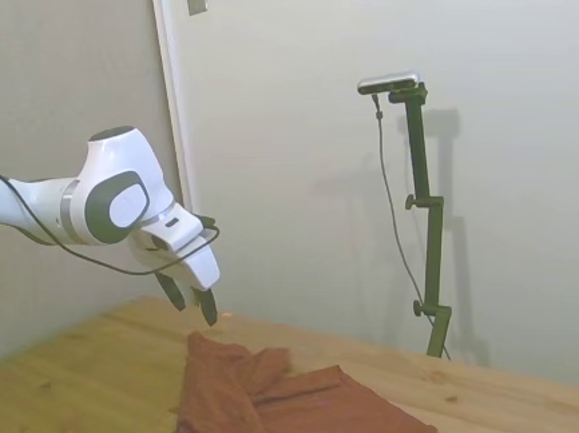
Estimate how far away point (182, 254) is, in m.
0.753
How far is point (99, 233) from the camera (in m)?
0.676
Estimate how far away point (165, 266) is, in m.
0.841
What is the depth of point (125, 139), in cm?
71.5
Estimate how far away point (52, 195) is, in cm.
70.4
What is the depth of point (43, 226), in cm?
71.9
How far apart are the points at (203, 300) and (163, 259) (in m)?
0.090
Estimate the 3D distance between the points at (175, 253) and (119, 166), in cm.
14.6
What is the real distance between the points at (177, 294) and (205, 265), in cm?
17.4
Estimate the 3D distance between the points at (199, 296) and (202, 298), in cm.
0.9
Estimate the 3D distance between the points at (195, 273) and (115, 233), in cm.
13.8
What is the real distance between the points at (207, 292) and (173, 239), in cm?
13.3
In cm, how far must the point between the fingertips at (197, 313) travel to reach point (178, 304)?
4.2
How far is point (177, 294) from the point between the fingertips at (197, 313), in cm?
4.9
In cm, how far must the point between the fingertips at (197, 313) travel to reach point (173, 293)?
5.5
